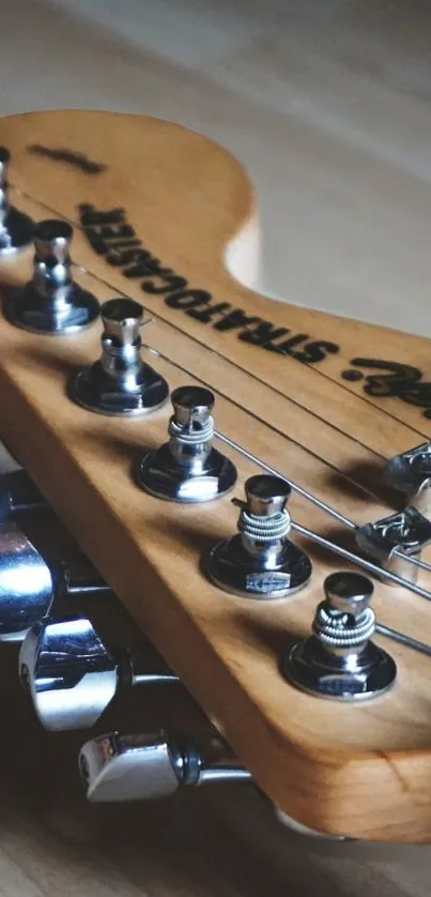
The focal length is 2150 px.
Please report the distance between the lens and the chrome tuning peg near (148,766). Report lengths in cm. 36.8 cm.
